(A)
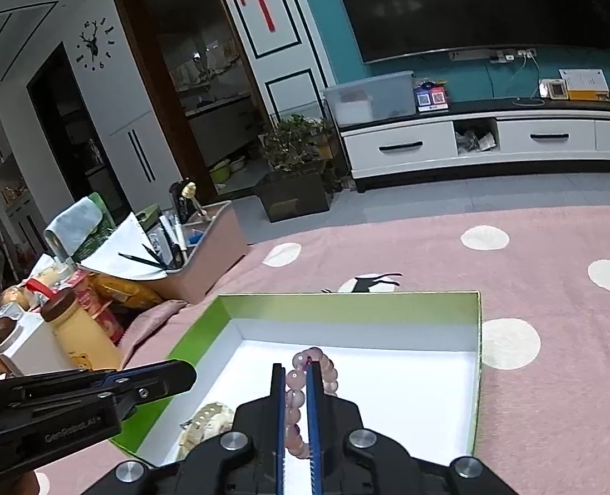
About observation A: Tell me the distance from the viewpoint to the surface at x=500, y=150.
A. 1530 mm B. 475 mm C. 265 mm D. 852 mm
A
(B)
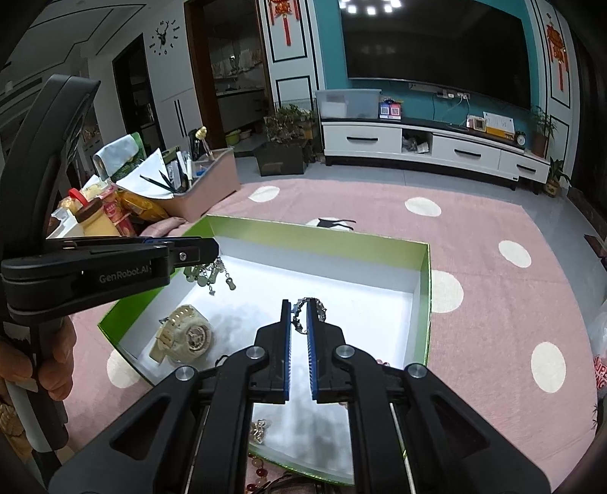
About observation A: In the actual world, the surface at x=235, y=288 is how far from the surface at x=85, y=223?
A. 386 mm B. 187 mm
A
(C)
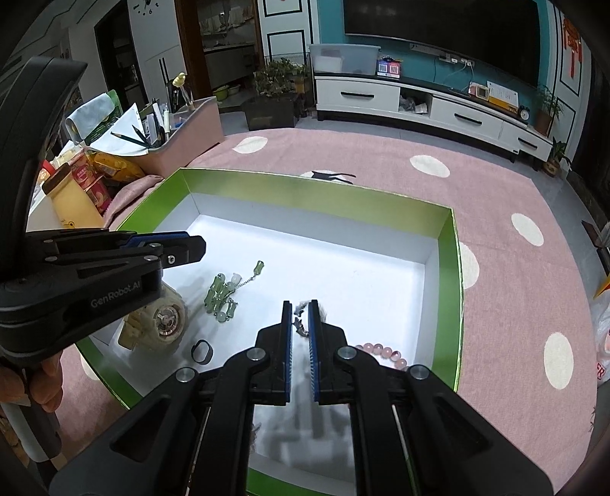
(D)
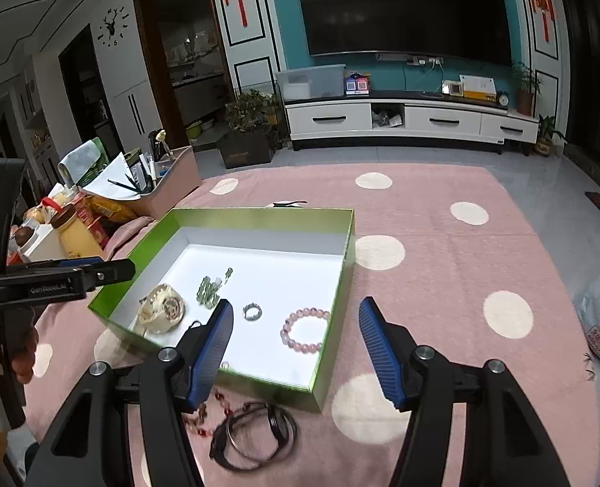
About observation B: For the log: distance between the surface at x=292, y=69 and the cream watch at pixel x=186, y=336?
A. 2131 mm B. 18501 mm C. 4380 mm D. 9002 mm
A
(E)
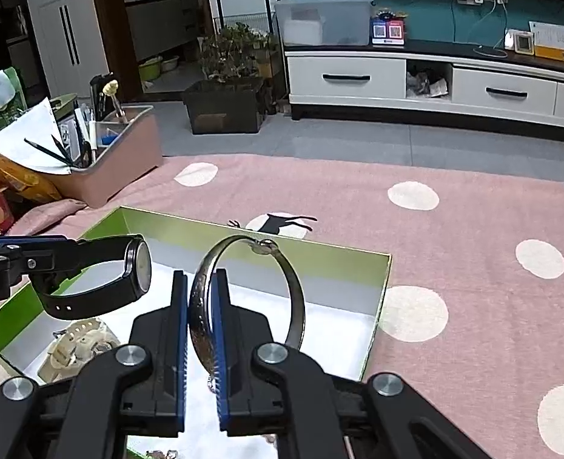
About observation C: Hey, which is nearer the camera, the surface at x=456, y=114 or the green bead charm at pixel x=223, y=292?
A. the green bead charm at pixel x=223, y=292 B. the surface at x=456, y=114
A
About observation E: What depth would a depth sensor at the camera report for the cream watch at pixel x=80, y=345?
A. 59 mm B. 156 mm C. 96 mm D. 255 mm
D
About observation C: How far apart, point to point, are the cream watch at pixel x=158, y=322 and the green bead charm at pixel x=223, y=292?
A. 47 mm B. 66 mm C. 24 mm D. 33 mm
B
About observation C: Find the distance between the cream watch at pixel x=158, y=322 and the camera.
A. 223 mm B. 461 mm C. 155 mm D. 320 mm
C
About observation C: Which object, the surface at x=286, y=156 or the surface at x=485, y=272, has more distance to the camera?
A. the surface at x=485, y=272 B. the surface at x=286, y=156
B
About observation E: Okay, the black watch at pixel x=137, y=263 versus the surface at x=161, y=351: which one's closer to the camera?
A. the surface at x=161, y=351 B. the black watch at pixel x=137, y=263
A
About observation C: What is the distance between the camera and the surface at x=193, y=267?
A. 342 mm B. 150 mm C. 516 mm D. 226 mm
D
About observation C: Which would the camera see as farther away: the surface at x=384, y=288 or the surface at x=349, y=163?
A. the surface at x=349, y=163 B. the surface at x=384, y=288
A
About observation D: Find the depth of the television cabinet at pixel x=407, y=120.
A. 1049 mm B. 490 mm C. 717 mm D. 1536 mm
D
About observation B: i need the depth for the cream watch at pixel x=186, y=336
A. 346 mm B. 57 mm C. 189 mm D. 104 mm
C
